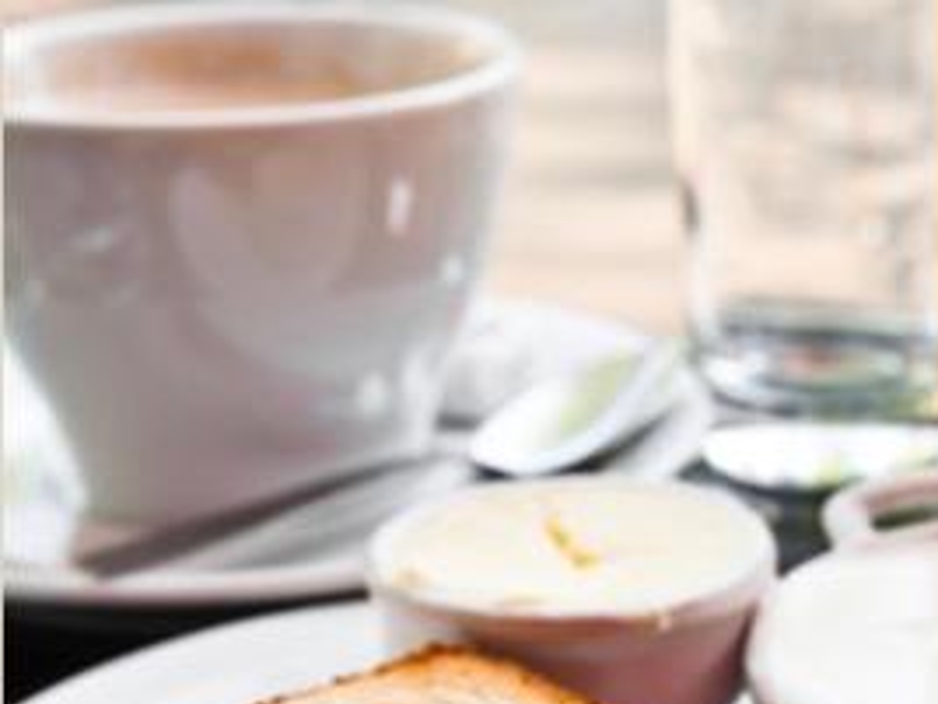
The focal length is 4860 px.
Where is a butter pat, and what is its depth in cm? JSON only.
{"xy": [575, 548], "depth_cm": 81.4}
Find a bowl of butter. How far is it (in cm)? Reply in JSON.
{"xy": [586, 586], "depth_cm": 80.2}
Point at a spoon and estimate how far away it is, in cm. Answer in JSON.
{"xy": [393, 485], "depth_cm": 90.9}
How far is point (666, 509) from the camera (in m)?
0.826
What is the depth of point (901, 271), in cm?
96.3
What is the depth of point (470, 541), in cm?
81.6
